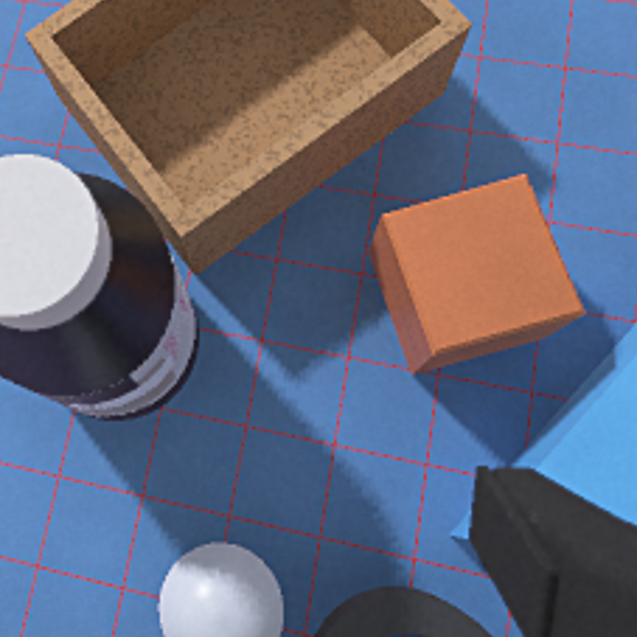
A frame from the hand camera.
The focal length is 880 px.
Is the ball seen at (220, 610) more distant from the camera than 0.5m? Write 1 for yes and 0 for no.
0
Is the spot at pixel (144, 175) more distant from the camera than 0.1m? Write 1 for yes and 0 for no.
1
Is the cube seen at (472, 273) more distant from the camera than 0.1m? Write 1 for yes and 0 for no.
1
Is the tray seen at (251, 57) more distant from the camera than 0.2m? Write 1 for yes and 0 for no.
1
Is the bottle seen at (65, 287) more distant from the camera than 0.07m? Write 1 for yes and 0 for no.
1
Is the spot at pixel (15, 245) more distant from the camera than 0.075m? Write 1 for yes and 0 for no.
1
